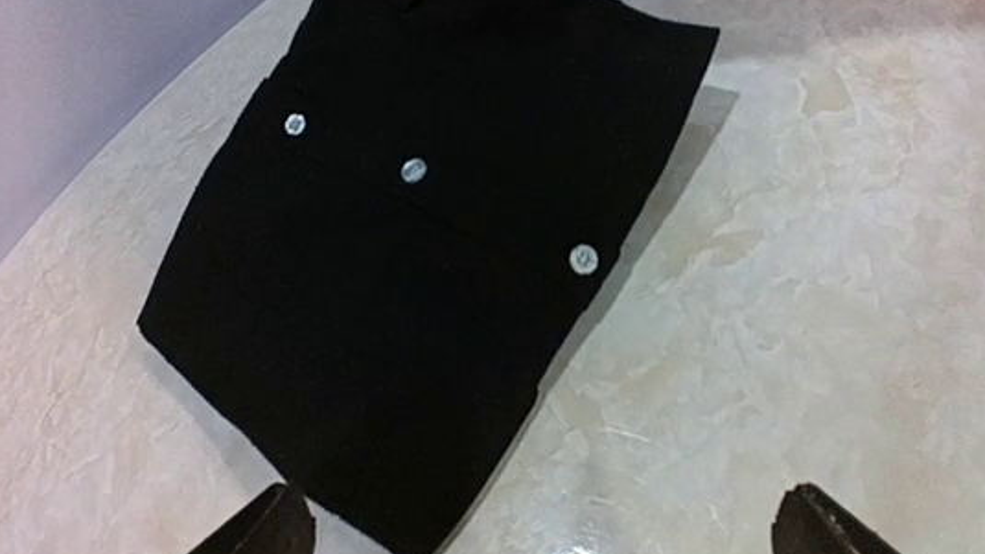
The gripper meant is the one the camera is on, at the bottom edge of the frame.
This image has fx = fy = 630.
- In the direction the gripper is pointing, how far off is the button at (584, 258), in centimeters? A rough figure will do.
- roughly 16 centimeters
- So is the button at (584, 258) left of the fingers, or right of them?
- right
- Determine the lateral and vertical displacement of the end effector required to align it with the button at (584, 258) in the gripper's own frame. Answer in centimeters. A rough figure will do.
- right: 2 centimeters / down: 4 centimeters
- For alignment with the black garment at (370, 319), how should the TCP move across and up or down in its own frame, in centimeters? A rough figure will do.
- left: 7 centimeters / down: 6 centimeters
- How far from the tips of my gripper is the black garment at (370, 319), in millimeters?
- roughly 176 millimeters
